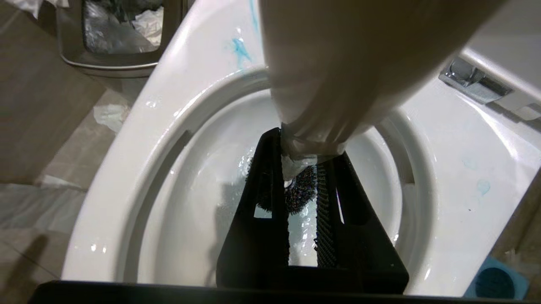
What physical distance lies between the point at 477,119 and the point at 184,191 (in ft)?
1.12

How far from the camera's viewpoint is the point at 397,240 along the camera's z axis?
0.32 meters

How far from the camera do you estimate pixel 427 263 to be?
268 millimetres

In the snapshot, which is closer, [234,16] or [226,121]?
[234,16]

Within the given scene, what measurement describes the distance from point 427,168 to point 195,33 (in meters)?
0.28

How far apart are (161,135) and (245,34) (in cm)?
13.1

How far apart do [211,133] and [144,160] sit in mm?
97

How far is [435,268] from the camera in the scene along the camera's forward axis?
0.876 ft

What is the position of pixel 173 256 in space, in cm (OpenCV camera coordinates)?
(-12.2, 12.9, 33.4)

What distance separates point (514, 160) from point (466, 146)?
0.05m

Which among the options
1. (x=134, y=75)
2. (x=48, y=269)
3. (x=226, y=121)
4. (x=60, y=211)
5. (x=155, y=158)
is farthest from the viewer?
(x=48, y=269)

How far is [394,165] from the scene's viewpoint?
0.34m

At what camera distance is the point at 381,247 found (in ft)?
0.25

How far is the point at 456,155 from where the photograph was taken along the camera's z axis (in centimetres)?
27.7

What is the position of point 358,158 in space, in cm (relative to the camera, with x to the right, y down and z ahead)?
(12.0, 0.9, 37.7)

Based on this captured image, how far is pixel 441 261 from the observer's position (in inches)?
10.55

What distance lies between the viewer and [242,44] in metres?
0.27

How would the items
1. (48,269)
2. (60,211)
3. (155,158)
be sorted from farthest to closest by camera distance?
(48,269) → (60,211) → (155,158)

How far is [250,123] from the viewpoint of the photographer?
374 millimetres

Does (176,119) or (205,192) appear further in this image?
(205,192)

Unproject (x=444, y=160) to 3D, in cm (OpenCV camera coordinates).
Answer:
(17.7, 0.9, 27.6)

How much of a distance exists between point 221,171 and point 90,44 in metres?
0.27

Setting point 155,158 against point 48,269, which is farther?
point 48,269
